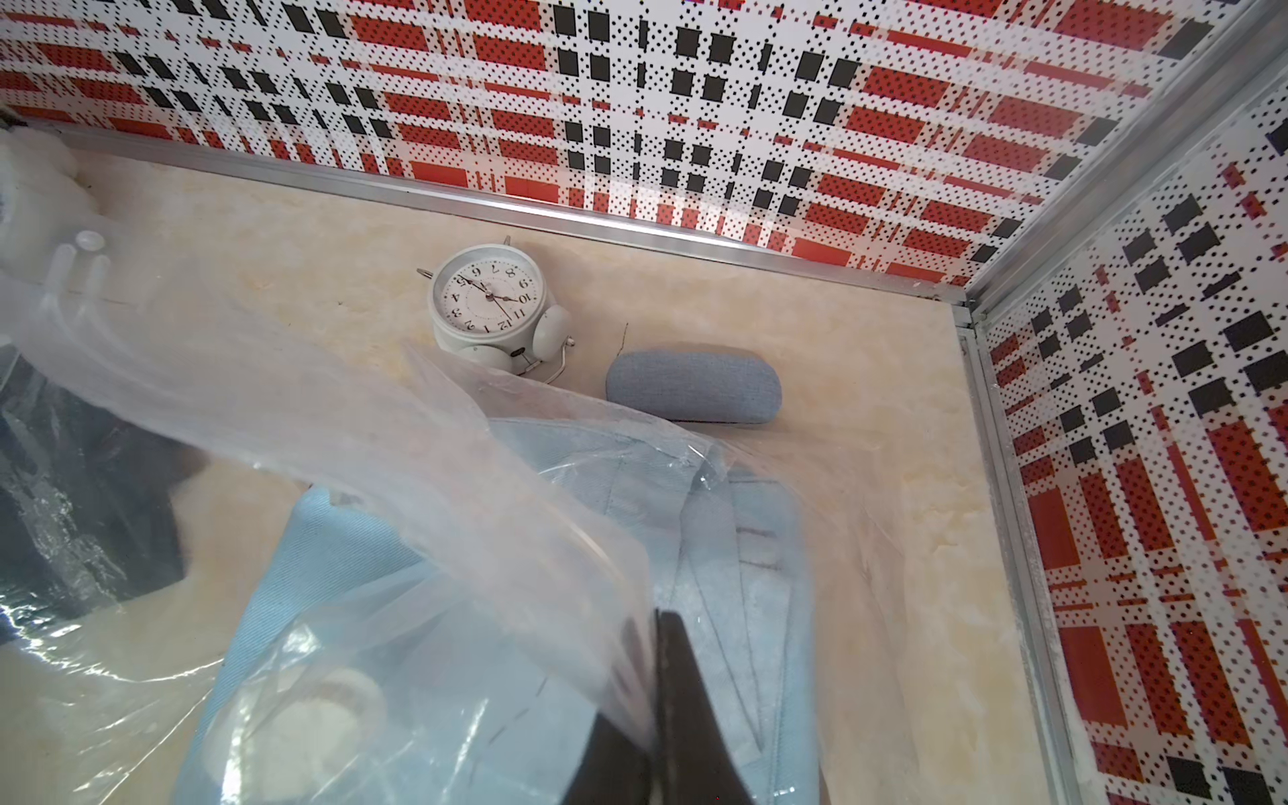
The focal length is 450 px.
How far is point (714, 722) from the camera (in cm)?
6.8
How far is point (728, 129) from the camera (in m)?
0.454
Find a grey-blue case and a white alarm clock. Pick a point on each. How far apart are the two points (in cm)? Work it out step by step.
Grey-blue case: at (689, 386), depth ≈ 41.3 cm
White alarm clock: at (489, 298), depth ≈ 42.1 cm
Offset in the image plane ≈ 20.2 cm
Depth offset = 42.1 - 41.3 = 0.8 cm
Distance = √(offset in the image plane² + depth offset²) = √(20.2² + 0.8²) = 20.2 cm
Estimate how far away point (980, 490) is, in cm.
43.3
